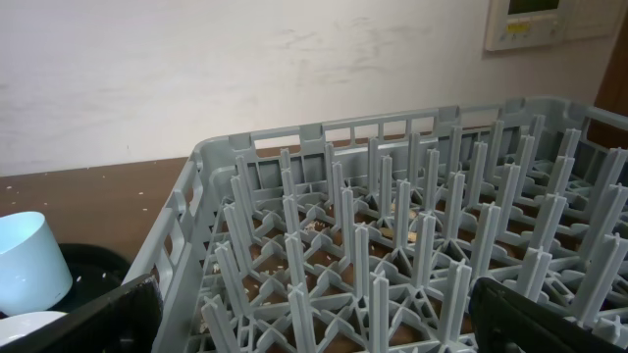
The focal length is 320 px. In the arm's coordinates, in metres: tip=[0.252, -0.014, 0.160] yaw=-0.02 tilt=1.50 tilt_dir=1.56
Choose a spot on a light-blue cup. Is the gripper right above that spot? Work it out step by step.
Light-blue cup: at (35, 277)
Where the gripper would land: below the image
Error right in the image ≈ -0.281 m
Error up in the image ≈ 0.149 m
Image right, in the arm's axes = (cos(yaw), sin(yaw)) = (cos(-0.02), sin(-0.02)) = (1.000, -0.020)
Image up, in the arm's axes = (-sin(yaw), cos(yaw)) = (0.020, 1.000)
Move = error right · image right + error up · image up = -0.281 · (1.000, -0.020) + 0.149 · (0.020, 1.000) = (-0.278, 0.155) m
Target = tip + move = (0.252, -0.014) + (-0.278, 0.155) = (-0.026, 0.141) m
Length of the move = √((-0.278)² + 0.155²) = 0.318 m
Lined up (within 0.02 m)? 0.318 ≥ 0.02, so no
